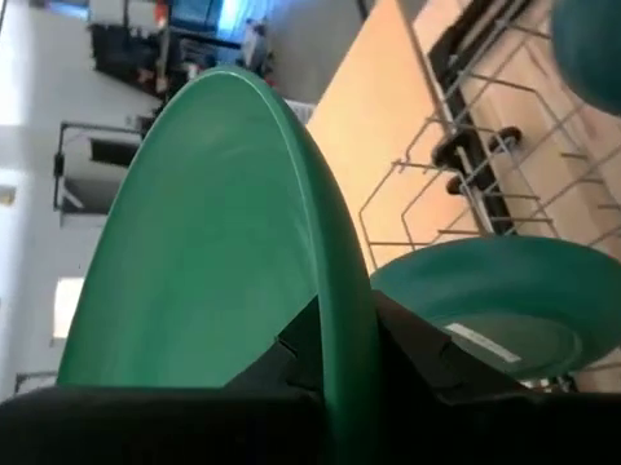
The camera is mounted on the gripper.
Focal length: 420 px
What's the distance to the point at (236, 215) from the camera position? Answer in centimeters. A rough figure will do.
19 centimeters.
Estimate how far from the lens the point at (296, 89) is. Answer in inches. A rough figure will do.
135 inches.
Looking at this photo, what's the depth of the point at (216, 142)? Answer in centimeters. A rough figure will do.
19 centimeters.
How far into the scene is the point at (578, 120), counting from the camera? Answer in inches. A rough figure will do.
19 inches.
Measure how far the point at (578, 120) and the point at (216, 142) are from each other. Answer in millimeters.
462 millimeters.
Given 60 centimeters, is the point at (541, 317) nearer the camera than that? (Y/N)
Y.
